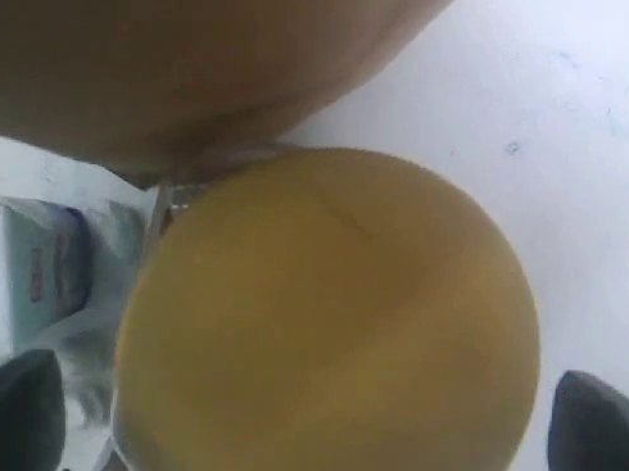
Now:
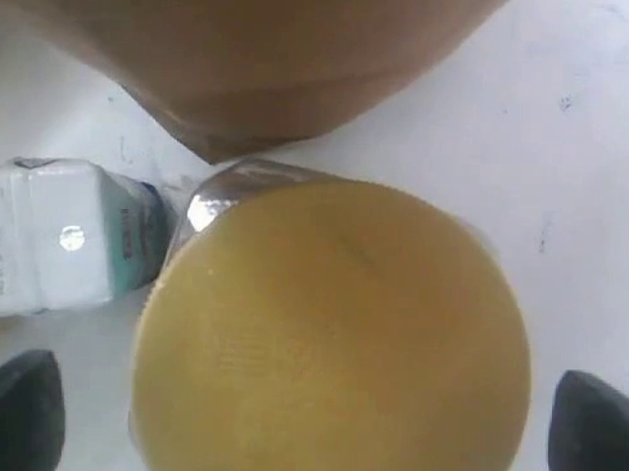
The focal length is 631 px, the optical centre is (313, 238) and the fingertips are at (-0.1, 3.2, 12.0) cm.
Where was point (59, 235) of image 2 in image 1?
out of view
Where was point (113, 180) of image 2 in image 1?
[24, 216]
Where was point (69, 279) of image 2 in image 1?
out of view
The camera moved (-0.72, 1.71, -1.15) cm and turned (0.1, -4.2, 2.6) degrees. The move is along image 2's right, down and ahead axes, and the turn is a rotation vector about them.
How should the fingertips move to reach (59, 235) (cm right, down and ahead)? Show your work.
Same point in image 1: out of view, so can't triangulate
Depth ≈ 19.4 cm
Right of the camera = (x - centre x) · depth / focal length = (59 - 313) · 19.4 / 631 = -7.8 cm
Down from the camera = (y - centre y) · depth / focal length = (235 - 238) · 19.4 / 631 = -0.1 cm
Offset = (right, down, depth) - fingertips = (-7.8, -0.1, 19.4) - (-0.1, 3.2, 12.0) = (-7.7, -3.3, 7.4) cm
Would the fingertips close on that exact spot? no
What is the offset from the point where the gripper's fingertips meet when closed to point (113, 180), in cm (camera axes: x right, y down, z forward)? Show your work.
Same point in image 1: (24, 216)
Lens distortion: small
Corrected for the turn = (24, 216) rotated by (-0.1, 4.2, -2.6) degrees = (78, 229)
Disparity in y = 229 - 180 = 49 px
Pixels from centre = 229 - 238 = -9 px
Depth = (focal length · move down - pixels from centre · move ahead) / disparity = (631 · 1.71 - (-9) · (-1.15)) / 49 = (1079.01 - 10.35) / 49 = 1068.66 / 49 = 21.8 cm
Right of the camera = (x - centre x) · depth / focal length = (113 - 313) · 21.8 / 631 = -6.9 cm
Down from the camera = (y - centre y) · depth / focal length = (180 - 238) · 21.8 / 631 = -2.0 cm
Offset = (right, down, depth) - fingertips = (-6.9, -2.0, 21.8) - (-0.1, 3.2, 12.0) = (-6.8, -5.2, 9.8) cm
Would the fingertips close on that exact spot? no
